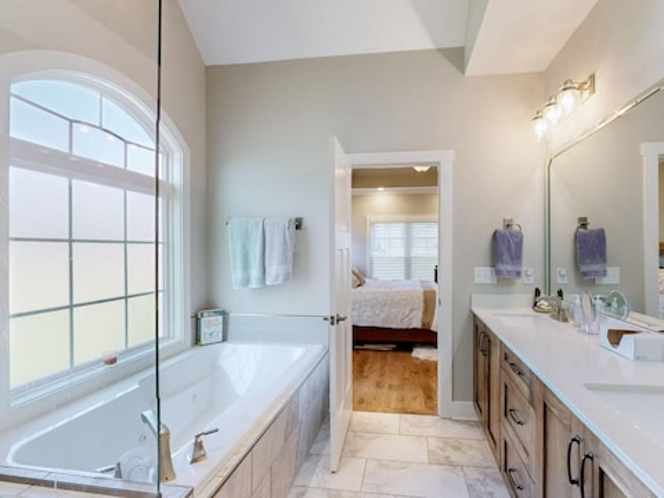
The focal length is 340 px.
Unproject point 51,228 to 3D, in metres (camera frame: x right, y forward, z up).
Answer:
(-1.35, 1.80, 0.10)

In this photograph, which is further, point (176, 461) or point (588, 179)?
point (588, 179)

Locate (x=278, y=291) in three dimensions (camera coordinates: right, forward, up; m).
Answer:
(-0.41, 2.80, -0.35)

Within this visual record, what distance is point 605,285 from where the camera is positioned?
64.3 inches

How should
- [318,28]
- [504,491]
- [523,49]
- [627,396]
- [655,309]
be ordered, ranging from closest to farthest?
[627,396], [655,309], [504,491], [523,49], [318,28]

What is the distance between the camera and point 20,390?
163 centimetres

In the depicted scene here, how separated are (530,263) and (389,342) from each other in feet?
7.69

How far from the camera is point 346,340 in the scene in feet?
7.74

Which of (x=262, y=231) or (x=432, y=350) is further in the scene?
(x=432, y=350)

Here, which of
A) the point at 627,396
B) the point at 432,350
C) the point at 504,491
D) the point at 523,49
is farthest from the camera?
the point at 432,350

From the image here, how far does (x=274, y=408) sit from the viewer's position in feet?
5.41

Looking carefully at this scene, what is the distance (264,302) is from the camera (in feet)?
9.24

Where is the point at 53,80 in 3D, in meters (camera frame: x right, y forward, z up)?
(-1.38, 1.85, 0.85)

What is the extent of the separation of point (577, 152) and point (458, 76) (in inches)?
42.0

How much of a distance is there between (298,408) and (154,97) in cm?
220

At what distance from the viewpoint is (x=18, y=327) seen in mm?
1639

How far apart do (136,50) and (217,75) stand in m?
0.72

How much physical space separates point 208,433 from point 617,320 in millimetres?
1898

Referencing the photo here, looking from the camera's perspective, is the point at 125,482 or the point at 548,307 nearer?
the point at 125,482

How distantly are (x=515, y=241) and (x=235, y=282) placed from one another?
85.0 inches

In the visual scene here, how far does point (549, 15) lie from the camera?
5.93ft

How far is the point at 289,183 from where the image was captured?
2.77 metres

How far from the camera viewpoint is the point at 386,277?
22.0ft
